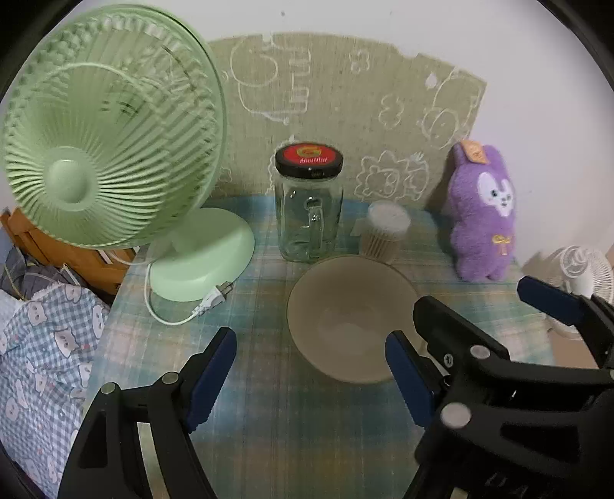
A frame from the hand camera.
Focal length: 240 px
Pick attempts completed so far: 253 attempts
<question>How far is the red-black lid near x=309, y=162 from me, looking through this camera? Use inches.</question>
<answer>8.4 inches.</answer>
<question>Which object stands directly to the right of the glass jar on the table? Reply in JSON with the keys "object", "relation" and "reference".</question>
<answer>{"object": "small tub with a white top", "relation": "right of", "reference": "glass jar"}</answer>
<question>In terms of distance from the camera, does pixel x=142, y=162 exceed the cotton swab tub near x=383, y=232?</question>
<answer>Nope.</answer>
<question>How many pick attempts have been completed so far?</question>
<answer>253 attempts</answer>
<question>Give the depth of the beige bowl near x=347, y=318 relative to the camera. Use inches.</question>
<answer>9.2 inches.</answer>
<question>The plaid tablecloth near x=269, y=422 and the purple plush rabbit near x=483, y=215: which is further from the camera?</question>
<answer>The purple plush rabbit.</answer>
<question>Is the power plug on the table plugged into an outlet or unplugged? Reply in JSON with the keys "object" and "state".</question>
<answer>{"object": "power plug", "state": "unplugged"}</answer>
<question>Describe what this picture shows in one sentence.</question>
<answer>A robot gripper reaches over a plaid-covered table that holds a green fan, a glass jar, a small white-topped tub, a round pale dish and a purple plush toy.</answer>
